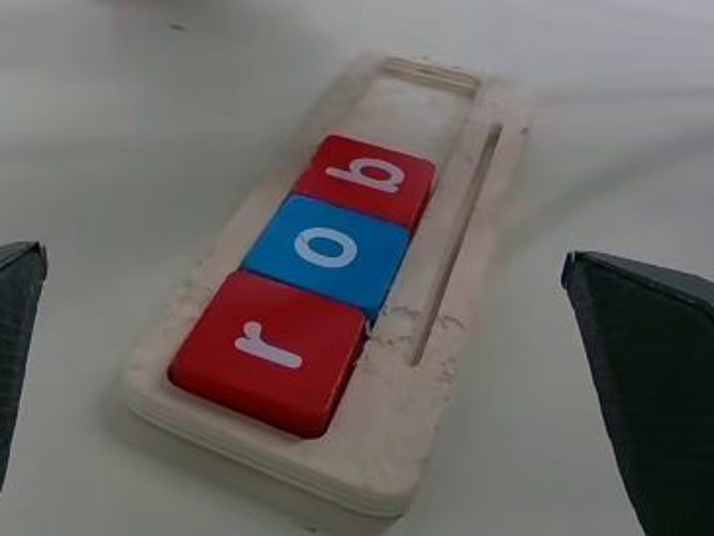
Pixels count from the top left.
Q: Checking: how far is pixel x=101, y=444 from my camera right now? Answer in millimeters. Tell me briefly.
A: The camera's distance to pixel x=101, y=444 comes out to 137 millimetres.
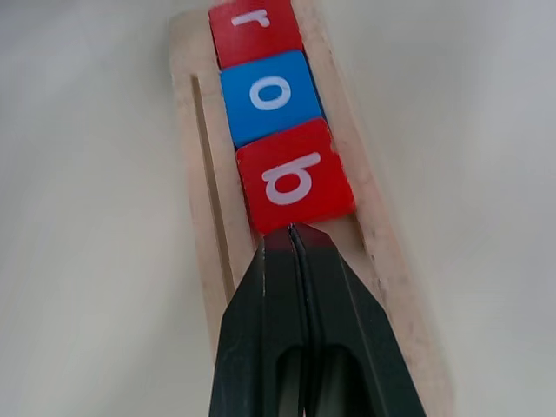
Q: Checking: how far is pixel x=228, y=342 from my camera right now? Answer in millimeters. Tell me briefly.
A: The camera's distance to pixel x=228, y=342 comes out to 61 millimetres.
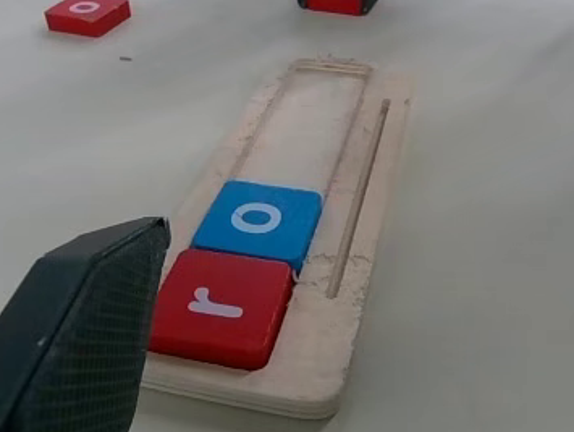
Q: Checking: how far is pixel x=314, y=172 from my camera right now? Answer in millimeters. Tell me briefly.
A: The camera's distance to pixel x=314, y=172 comes out to 203 millimetres.
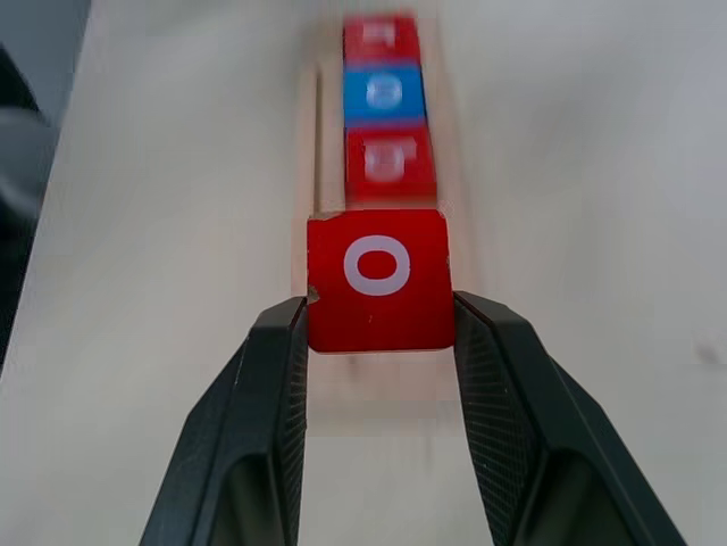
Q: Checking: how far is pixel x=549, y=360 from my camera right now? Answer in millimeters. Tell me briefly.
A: The camera's distance to pixel x=549, y=360 comes out to 68 millimetres.
